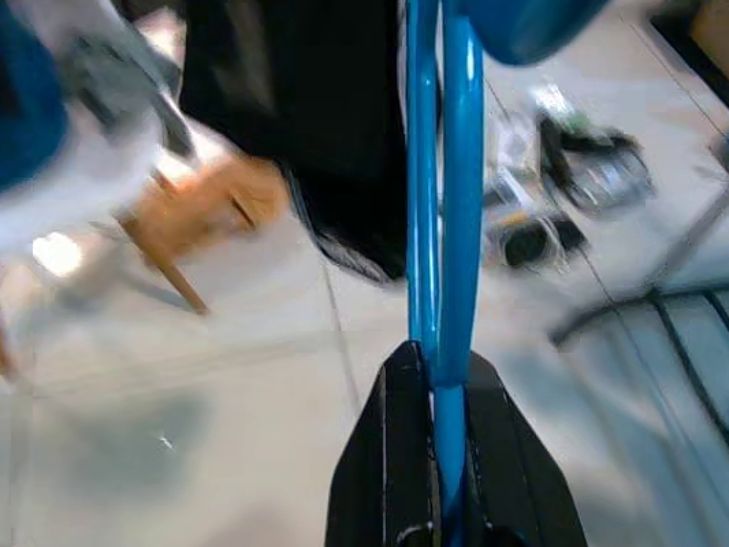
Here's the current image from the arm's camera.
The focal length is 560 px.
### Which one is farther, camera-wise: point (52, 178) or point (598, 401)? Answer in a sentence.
Of point (52, 178) and point (598, 401), the more remote from the camera is point (598, 401).

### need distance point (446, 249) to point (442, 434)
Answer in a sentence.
Point (442, 434) lies at a distance from point (446, 249) of about 26 mm.

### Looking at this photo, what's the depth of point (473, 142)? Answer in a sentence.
The camera sees point (473, 142) at a depth of 67 mm.

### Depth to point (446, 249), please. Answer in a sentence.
The estimated depth of point (446, 249) from the camera is 68 mm.

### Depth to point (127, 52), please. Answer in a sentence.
Seen from the camera, point (127, 52) lies at a depth of 838 mm.

